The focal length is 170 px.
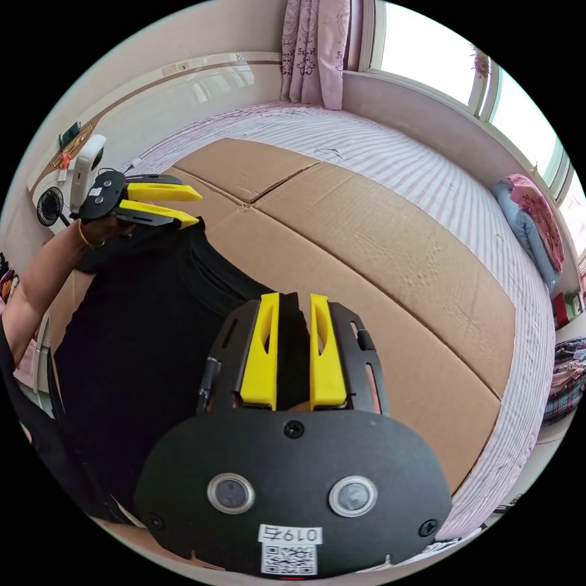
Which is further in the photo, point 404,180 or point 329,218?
point 404,180

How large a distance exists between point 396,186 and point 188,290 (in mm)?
676

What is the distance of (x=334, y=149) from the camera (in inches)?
21.78

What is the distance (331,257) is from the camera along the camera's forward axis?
30.9 cm

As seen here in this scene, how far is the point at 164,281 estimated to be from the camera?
283 millimetres

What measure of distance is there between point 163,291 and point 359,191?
0.512 m

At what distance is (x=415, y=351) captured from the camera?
0.778 ft

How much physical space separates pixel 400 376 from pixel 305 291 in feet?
0.688

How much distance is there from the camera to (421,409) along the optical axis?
19.8cm

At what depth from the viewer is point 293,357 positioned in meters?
0.230

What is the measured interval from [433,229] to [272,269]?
0.422m

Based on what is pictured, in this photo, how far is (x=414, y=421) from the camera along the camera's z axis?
0.625 ft

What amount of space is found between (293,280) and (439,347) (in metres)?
0.297

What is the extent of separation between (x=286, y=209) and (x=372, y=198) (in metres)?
0.224

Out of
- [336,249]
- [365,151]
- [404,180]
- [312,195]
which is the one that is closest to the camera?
[336,249]

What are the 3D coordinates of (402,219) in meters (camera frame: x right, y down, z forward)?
(0.264, -0.189, 0.344)

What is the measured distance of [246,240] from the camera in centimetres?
32.8

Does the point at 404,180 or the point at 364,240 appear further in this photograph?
the point at 404,180

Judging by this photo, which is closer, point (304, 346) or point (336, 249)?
point (304, 346)

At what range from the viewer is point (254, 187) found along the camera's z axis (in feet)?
1.305

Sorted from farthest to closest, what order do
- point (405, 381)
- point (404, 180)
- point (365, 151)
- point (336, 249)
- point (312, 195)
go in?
point (365, 151), point (404, 180), point (312, 195), point (336, 249), point (405, 381)

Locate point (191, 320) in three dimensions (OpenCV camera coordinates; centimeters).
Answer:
(-17.0, 3.8, 25.2)

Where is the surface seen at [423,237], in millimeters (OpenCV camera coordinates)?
(306, -140, 324)
